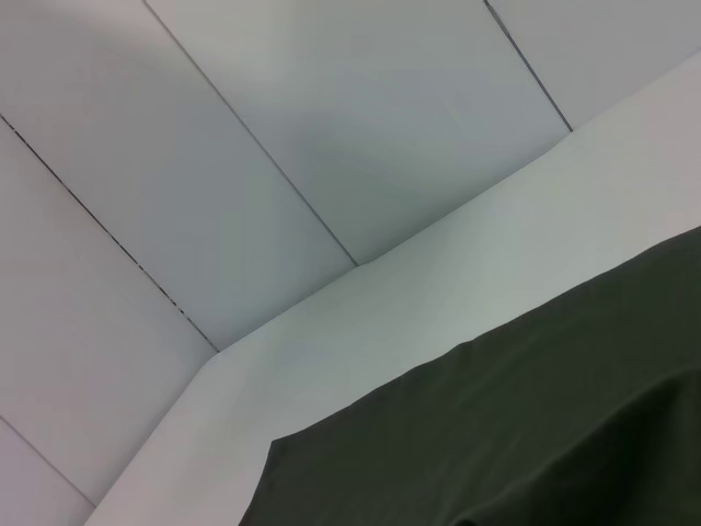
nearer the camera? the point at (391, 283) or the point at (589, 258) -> the point at (589, 258)
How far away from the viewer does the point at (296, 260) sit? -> 1116 mm
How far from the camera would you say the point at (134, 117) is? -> 1070 mm
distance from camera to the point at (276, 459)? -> 675 mm
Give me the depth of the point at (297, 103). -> 970 mm
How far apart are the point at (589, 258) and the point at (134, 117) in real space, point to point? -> 778 mm
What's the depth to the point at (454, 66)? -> 892 mm
